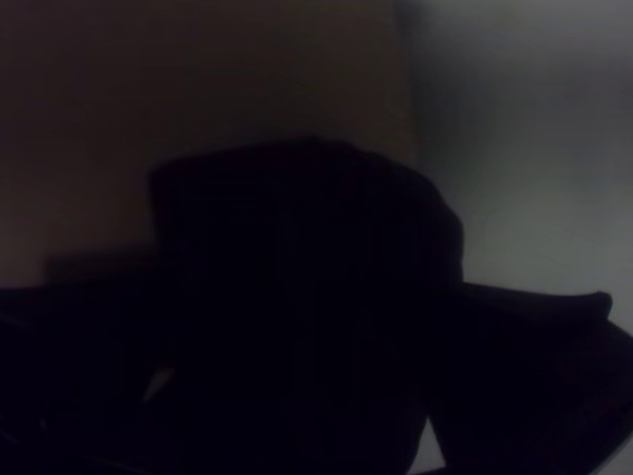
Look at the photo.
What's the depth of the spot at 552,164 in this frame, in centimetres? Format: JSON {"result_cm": 39.8}
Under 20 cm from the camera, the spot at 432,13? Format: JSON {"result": false}
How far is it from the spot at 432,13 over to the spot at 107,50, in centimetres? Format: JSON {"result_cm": 60.3}
